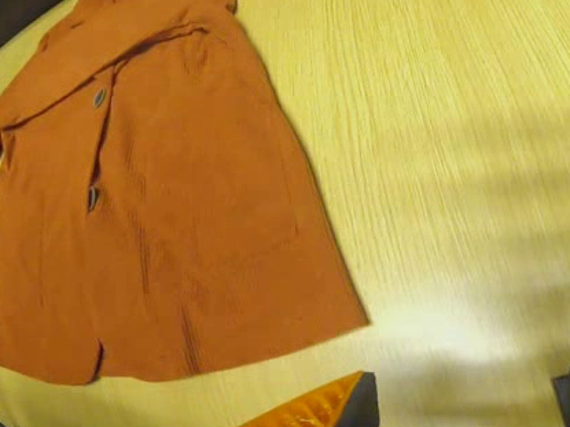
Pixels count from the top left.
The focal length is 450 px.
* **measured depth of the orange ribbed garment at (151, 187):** 14.4 inches.
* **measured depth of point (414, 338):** 9.6 inches.
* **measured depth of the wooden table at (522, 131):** 9.8 inches.
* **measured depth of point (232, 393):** 11.4 inches.
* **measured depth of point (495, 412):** 8.2 inches.
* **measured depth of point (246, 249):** 12.2 inches.
